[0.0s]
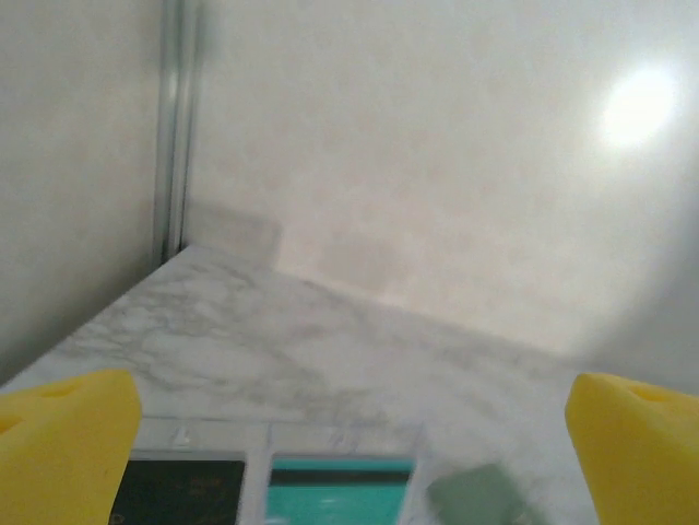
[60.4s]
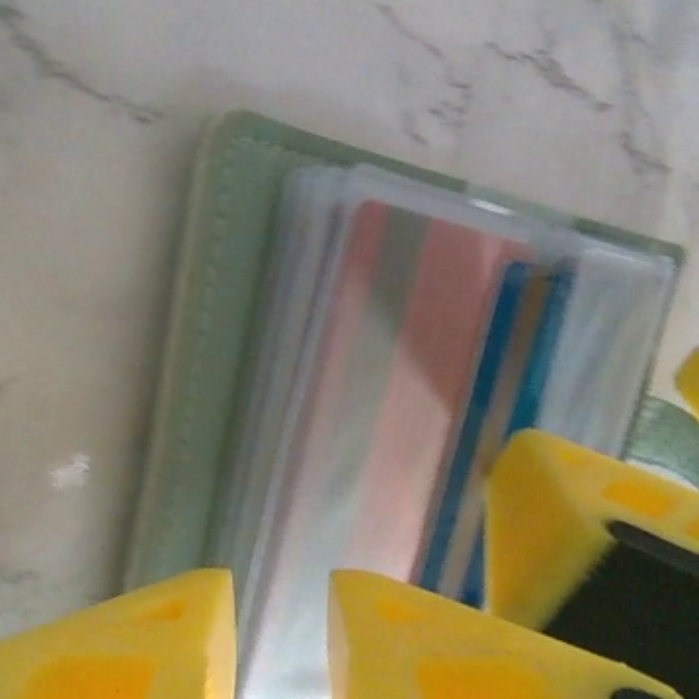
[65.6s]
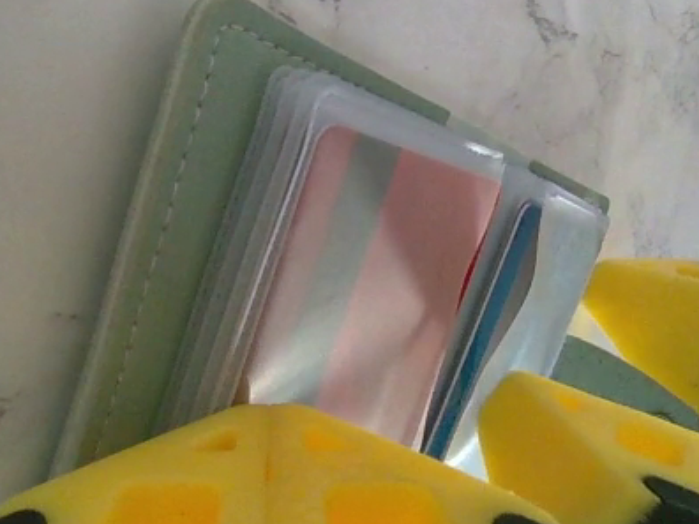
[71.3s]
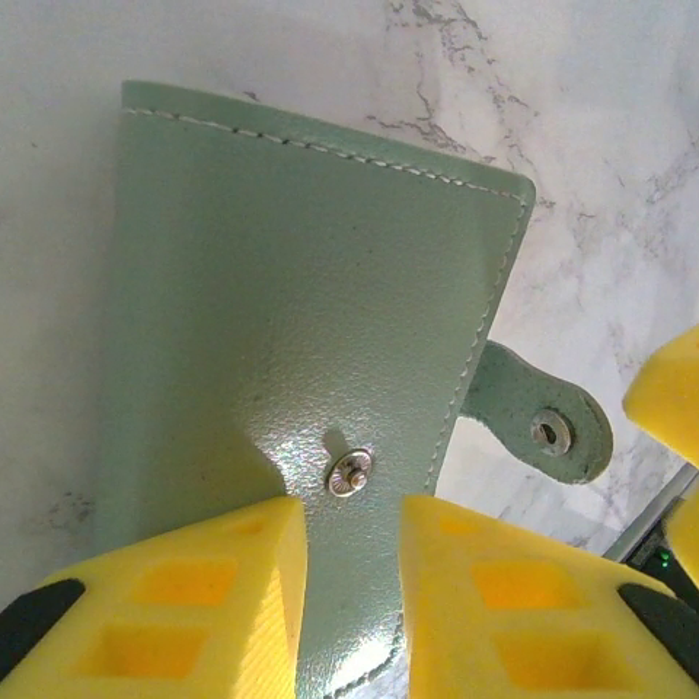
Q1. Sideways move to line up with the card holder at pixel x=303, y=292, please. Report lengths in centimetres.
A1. left: 0.6 centimeters

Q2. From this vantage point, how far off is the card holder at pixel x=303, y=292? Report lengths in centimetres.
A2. 7.5 centimeters

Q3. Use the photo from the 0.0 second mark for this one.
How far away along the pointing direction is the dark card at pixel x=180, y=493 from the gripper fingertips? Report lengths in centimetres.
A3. 6.5 centimeters

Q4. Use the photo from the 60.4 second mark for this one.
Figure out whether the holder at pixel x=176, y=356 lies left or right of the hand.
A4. left

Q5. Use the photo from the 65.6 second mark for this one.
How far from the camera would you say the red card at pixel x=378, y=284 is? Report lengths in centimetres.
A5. 10.5 centimeters

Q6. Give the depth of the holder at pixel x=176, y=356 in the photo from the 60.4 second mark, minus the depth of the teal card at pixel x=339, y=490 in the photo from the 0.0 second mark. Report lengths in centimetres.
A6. -14.2 centimeters

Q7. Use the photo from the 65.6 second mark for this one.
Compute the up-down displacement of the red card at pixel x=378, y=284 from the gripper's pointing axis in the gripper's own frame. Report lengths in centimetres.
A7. up: 1.3 centimeters

